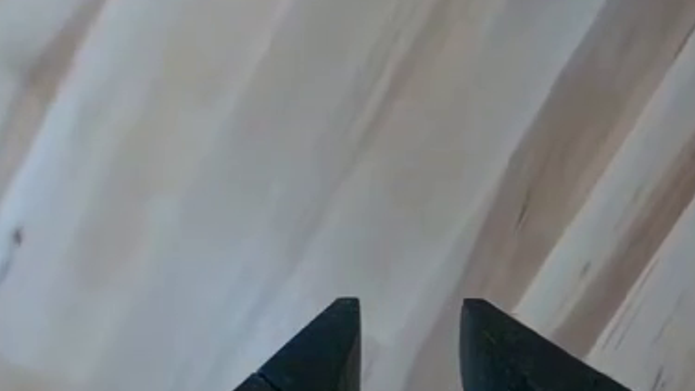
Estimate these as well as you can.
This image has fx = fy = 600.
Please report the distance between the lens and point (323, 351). Approximately 8.1 centimetres
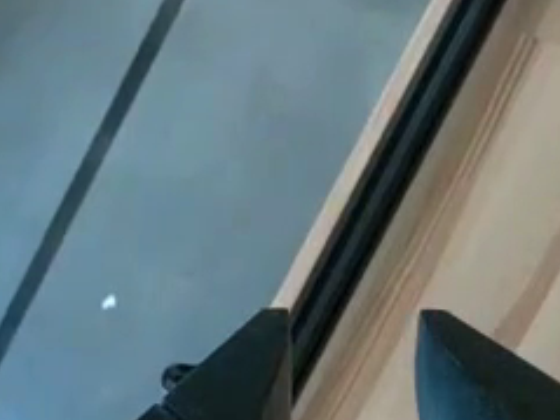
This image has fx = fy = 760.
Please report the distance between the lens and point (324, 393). Approximately 41.7 centimetres
